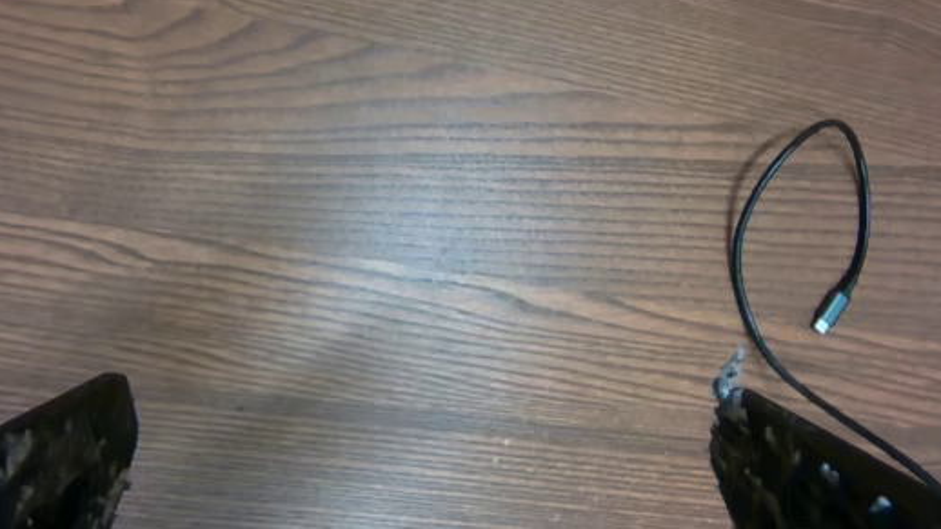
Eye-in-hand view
Input: Please say whether the connector at column 838, row 299 lies to the right of the robot's hand. Answer in JSON.
Output: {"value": true}
Input: Along the tool's pointing axis, how far past the tip is the connector at column 838, row 299 in mm? Answer in JSON.
Output: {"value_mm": 228}
